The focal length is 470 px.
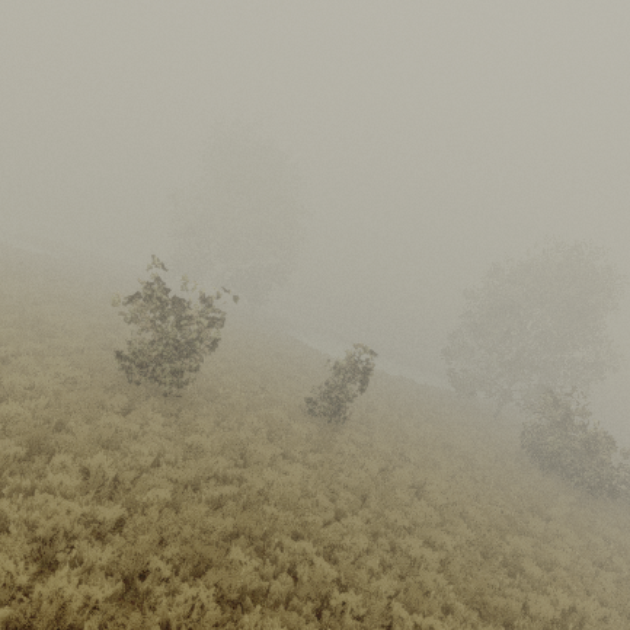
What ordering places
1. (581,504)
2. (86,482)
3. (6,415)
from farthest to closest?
(581,504) > (6,415) > (86,482)

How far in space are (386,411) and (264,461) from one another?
46.8 ft

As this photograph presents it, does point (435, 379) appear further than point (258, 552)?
Yes

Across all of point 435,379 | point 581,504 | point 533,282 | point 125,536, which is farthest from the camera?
point 435,379

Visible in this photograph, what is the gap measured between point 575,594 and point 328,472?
6.39 m

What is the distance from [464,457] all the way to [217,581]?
15.3 m

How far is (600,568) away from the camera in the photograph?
519 inches

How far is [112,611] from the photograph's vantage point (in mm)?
5253

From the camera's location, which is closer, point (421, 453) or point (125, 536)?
point (125, 536)

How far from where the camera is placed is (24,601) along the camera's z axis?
5.43 m

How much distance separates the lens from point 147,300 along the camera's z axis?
42.3 feet

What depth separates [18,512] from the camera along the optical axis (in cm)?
646

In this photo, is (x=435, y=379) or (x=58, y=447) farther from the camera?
(x=435, y=379)

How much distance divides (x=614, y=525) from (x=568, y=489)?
3066 mm

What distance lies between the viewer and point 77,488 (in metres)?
7.66

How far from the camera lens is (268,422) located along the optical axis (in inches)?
573

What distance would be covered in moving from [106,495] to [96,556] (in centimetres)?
227

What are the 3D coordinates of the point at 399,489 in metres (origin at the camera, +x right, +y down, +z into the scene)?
(2.33, 4.86, 12.44)

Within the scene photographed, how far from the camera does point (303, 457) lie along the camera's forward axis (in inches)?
519

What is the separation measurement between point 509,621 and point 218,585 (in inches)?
230

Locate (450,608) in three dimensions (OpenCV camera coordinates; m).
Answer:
(2.52, 5.50, 8.18)
